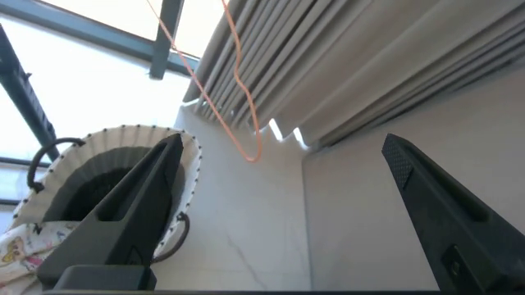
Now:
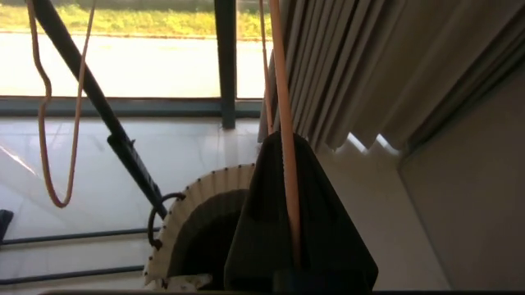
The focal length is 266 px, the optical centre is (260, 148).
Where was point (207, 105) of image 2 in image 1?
[139, 44]
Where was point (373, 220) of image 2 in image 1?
[268, 200]
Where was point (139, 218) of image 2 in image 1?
[23, 147]
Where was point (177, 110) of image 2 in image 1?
[101, 38]
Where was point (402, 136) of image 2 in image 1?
[316, 134]
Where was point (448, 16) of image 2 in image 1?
[378, 50]
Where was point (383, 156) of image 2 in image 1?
[294, 148]
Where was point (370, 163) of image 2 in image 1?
[281, 151]
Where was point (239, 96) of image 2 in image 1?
[175, 47]
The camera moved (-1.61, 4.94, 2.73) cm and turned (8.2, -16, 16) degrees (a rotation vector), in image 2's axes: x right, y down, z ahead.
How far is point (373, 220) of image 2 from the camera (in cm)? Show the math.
Same point in image 1: (268, 200)
Lens distortion: small
Corrected for the turn = (268, 200) rotated by (-8.2, 16, -16) degrees = (368, 229)
Parallax in y = 229 − 220 = 9 px, too small to triangulate
Estimated depth ≈ 117.4 cm
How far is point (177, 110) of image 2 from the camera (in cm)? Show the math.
Same point in image 1: (101, 38)
Lens distortion: small
Corrected for the turn = (101, 38) rotated by (-8.2, 16, -16) degrees = (177, 121)
Parallax in y = 121 − 110 = 11 px
Pixels from centre = 121 − 148 = -27 px
Depth = (focal length × move down − pixels from centre × move ahead) ÷ parallax = (266 × 4.94 − (-27) × 2.73) ÷ 11 = (1314.04 − (-73.71)) ÷ 11 = 1387.75 ÷ 11 = 126.2 cm
